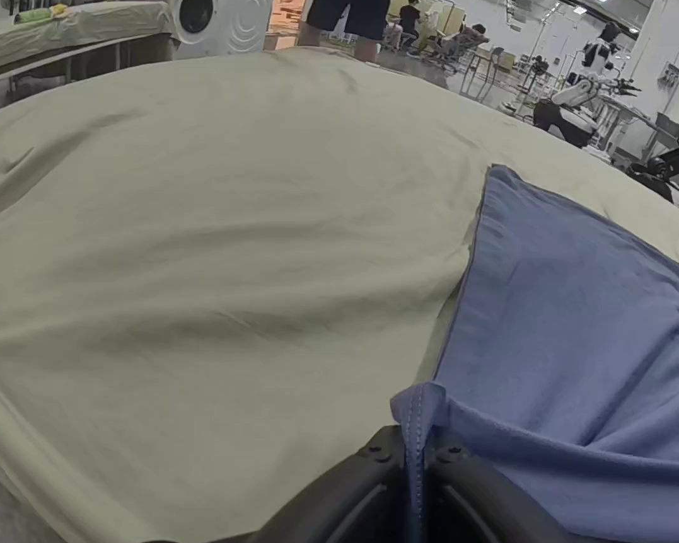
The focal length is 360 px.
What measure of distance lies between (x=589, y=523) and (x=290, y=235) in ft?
0.741

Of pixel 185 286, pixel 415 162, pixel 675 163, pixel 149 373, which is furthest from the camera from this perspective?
pixel 675 163

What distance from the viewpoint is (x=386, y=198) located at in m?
0.302

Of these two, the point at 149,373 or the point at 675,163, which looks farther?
the point at 675,163

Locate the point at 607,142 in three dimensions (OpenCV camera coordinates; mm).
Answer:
(3028, -1559, 3161)

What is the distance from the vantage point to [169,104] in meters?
0.406

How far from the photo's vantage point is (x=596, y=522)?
93 mm

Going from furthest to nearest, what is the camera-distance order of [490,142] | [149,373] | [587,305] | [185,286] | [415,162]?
[490,142], [415,162], [587,305], [185,286], [149,373]

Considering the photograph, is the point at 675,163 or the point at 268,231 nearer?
the point at 268,231

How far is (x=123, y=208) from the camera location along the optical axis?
227 mm

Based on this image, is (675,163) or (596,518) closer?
(596,518)

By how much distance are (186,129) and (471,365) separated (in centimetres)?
35.2

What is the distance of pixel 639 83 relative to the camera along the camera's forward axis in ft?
12.556

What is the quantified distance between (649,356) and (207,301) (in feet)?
0.896

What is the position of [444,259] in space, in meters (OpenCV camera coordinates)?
(0.074, -0.009, 0.246)

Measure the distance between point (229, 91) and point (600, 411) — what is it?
0.575 meters

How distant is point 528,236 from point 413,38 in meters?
7.348

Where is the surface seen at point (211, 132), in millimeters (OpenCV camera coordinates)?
(-139, -143, 350)

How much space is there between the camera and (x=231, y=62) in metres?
0.680

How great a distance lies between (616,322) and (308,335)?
214mm

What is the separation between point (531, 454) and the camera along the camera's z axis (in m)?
0.114

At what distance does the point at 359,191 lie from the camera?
302mm

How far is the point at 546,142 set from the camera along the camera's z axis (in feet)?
2.455
